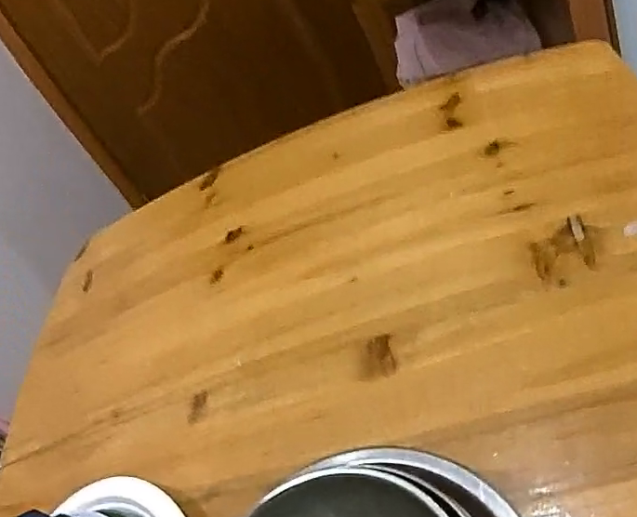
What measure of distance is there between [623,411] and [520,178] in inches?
8.03

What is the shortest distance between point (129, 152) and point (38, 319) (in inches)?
23.20

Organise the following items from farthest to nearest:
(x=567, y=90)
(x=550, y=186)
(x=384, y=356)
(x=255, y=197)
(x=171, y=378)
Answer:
(x=255, y=197) > (x=567, y=90) > (x=171, y=378) > (x=550, y=186) > (x=384, y=356)

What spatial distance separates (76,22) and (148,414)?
1357 mm

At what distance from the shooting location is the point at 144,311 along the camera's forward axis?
0.51 m

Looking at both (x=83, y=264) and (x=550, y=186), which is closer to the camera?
(x=550, y=186)

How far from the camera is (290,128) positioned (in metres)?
1.59

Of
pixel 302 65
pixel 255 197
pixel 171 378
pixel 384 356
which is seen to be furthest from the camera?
pixel 302 65

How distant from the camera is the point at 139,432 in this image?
0.40 meters

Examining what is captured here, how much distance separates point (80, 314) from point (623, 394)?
1.760 feet

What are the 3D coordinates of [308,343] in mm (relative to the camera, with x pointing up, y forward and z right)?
(-55, 369, -7)

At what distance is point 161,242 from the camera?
59.0cm

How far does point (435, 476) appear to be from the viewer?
20.0cm

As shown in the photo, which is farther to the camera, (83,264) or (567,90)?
(83,264)

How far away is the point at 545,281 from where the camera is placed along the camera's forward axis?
311 millimetres

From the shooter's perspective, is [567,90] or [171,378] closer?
[171,378]

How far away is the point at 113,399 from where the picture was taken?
44.4cm

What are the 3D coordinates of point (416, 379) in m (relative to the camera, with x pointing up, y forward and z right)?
(-0.067, 0.306, 0.054)

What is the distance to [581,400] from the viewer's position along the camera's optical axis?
9.76 inches

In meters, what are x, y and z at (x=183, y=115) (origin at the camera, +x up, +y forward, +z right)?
(0.418, 1.571, -0.395)

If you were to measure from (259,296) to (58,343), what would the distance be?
11.21 inches

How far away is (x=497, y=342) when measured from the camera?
297 mm

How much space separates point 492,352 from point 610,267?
8.8 cm
